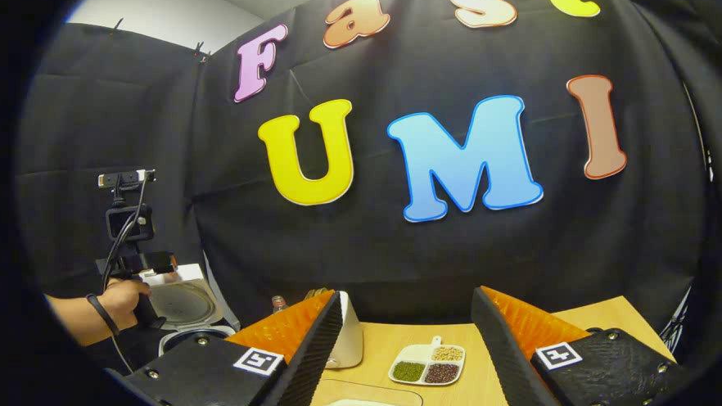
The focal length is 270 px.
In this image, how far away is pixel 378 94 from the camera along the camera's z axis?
2.219ft

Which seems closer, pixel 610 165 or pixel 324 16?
pixel 610 165

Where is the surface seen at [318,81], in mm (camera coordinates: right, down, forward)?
(-146, -424, 745)

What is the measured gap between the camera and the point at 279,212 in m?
0.831

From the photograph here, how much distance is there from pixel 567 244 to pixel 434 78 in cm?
60.8

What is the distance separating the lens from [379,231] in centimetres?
71.0

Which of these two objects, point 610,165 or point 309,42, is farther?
point 309,42

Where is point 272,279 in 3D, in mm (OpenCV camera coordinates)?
(-325, 312, 883)

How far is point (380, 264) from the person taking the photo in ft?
2.358

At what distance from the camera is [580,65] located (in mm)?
435

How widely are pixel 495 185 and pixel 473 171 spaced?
0.220ft

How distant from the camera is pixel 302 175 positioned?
782mm

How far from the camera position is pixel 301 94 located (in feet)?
2.539

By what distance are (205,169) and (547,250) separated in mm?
1156

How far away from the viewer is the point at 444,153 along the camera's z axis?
2.032 ft

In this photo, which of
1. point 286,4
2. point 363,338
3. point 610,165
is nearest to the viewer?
point 610,165

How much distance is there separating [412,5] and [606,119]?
70.5cm

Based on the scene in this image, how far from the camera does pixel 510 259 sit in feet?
1.886

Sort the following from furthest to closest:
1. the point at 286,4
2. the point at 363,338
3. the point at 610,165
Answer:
the point at 286,4
the point at 363,338
the point at 610,165

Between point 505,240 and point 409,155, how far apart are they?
1.130 feet

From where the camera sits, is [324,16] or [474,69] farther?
[324,16]

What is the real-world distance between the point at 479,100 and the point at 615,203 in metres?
0.486

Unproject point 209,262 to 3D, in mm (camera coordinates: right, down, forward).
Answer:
(-628, 282, 934)
